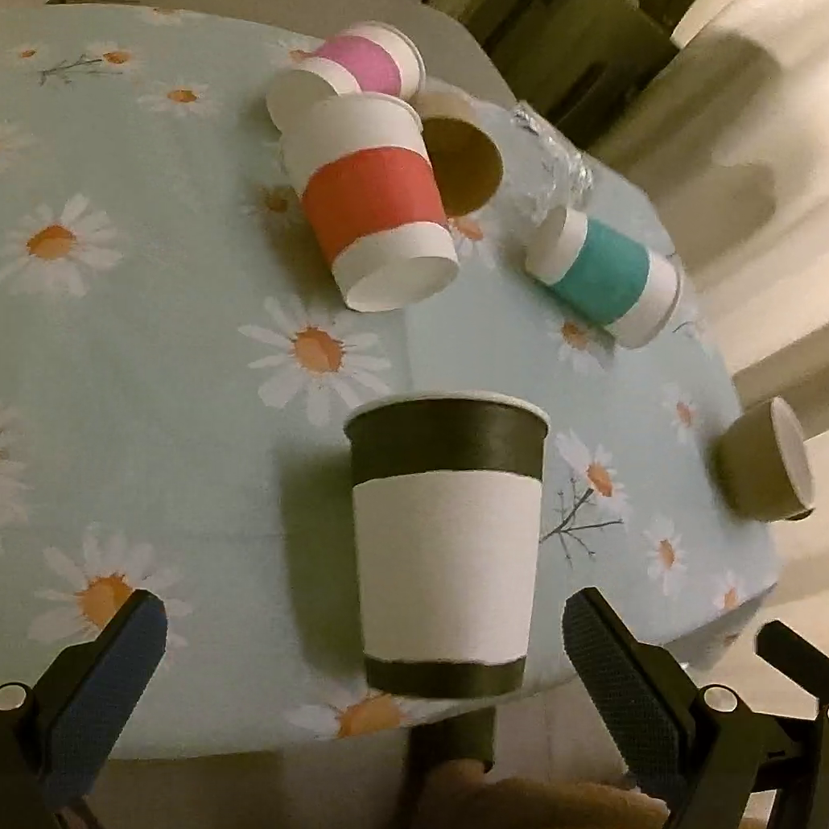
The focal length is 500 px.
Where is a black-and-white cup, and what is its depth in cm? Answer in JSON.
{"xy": [448, 546], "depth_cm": 14.1}
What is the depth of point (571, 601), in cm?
10.8
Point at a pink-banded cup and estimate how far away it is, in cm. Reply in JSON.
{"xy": [358, 68], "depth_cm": 22.3}
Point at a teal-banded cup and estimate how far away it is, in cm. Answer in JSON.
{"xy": [604, 277], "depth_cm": 26.8}
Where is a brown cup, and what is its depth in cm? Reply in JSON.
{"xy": [467, 156], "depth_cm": 24.4}
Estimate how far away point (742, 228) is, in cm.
75.1
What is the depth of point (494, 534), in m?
0.142
